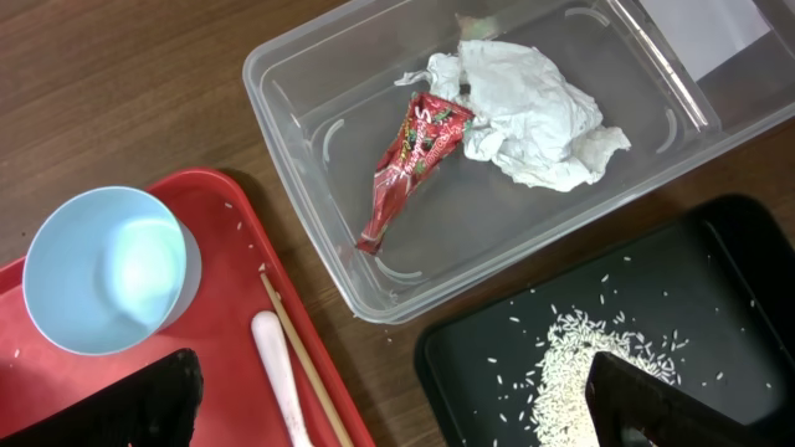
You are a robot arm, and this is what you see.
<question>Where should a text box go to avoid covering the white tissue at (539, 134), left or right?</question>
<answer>left</answer>
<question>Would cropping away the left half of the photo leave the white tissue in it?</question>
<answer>yes</answer>
